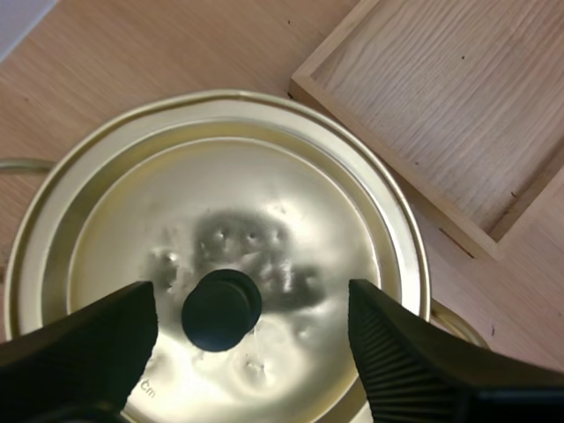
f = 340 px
(1) Depth reading at the spot at pixel (136, 241)? Reply in plain English.
Solution: The depth at the spot at pixel (136, 241) is 142 millimeters.
(2) Along the viewing direction, how far away is the spot at pixel (423, 292)? Reply in plain English.
Solution: From the lens, the spot at pixel (423, 292) is about 144 millimeters away.
(3) Let me know whether the spot at pixel (184, 262) is farther from the camera than 70 millimeters. Return a boolean.
Solution: True
(4) For this image, is the camera closer to the spot at pixel (44, 286) or not, when compared with the spot at pixel (18, 355)? Return a boolean.
Solution: False
(5) how far away is the spot at pixel (296, 175) from the camera in this shot
Reply in plain English.
Solution: The spot at pixel (296, 175) appears at a camera distance of 147 millimeters.
(6) camera to the spot at pixel (531, 54) distance pls
Reply in plain English.
Solution: The spot at pixel (531, 54) sits 217 millimeters from the camera.
(7) Next, the distance between the spot at pixel (531, 54) and the spot at pixel (18, 355). Reply in plain English.
Solution: From the spot at pixel (531, 54) to the spot at pixel (18, 355) it is 287 millimeters.
